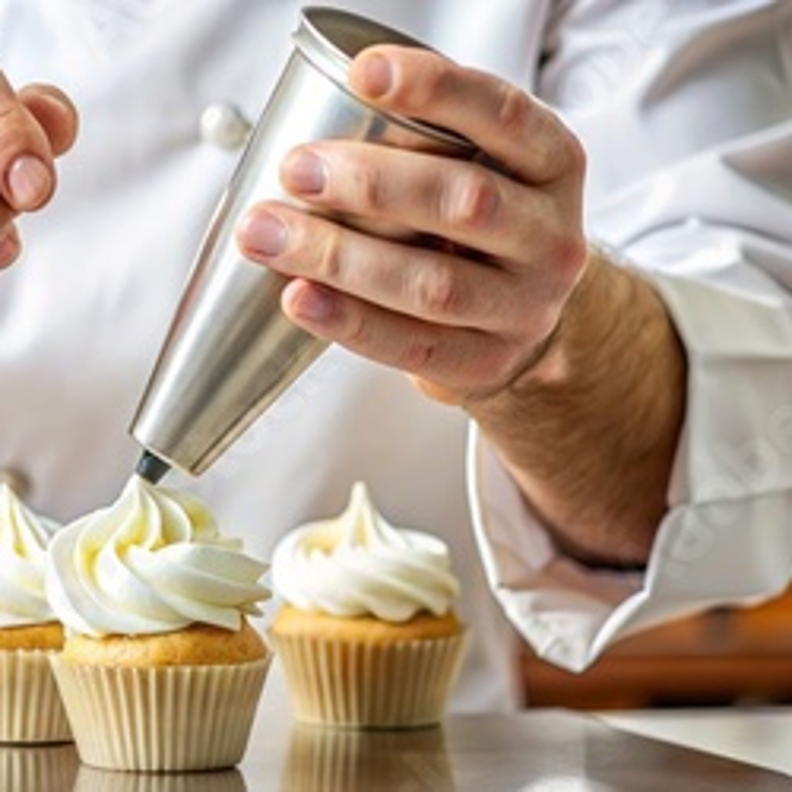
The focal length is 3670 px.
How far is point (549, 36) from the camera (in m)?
1.282
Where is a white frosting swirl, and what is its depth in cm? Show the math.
Location: (150, 568)
Edge pixels: (52, 565), (264, 571)
Apparent size = sqrt((264 - 52)**2 + (571 - 565)**2) = 212 px
True size ~ 6.3 cm
Depth = focal length * true size / apparent size = 3670 * 6.3 / 212 = 109.1 cm
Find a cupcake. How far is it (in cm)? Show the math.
Location: (156, 635)
Edge pixels: (134, 476), (175, 768)
Apparent size = sqrt((175 - 134)**2 + (768 - 476)**2) = 295 px
True size ~ 8.7 cm
Depth = focal length * true size / apparent size = 3670 * 8.7 / 295 = 108.2 cm
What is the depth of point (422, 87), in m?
0.927
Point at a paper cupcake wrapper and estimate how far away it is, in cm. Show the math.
Location: (159, 714)
Edge pixels: (68, 714), (251, 714)
Apparent size = 251 - 68 = 183 px
True size ~ 5.3 cm
Depth = focal length * true size / apparent size = 3670 * 5.3 / 183 = 106.3 cm
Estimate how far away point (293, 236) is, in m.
0.949
